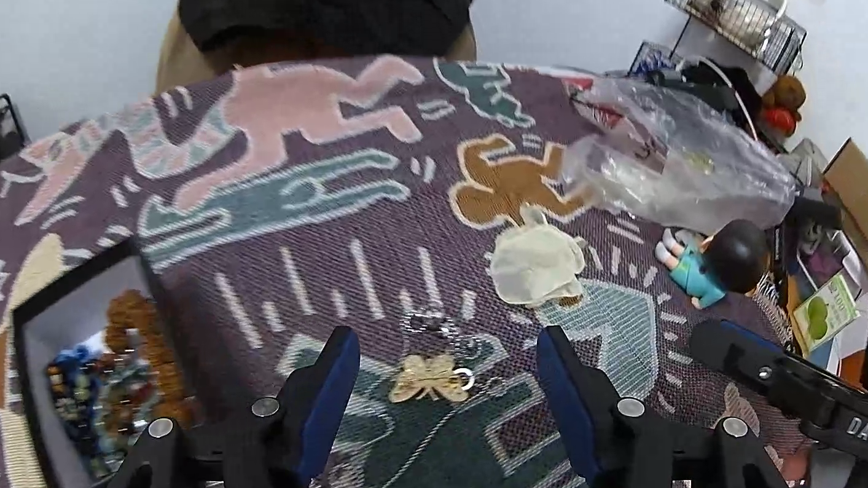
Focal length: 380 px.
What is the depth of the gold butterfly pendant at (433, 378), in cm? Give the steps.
Actual size ≈ 4.3 cm
Opposite edges: (397, 378), (474, 378)
Size in the image = 474 - 397 = 77 px
Depth = focal length · actual size / size in the image = 380 · 4.3 / 77 = 21.2 cm
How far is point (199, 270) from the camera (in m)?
0.21
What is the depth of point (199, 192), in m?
0.25
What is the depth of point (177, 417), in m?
0.12
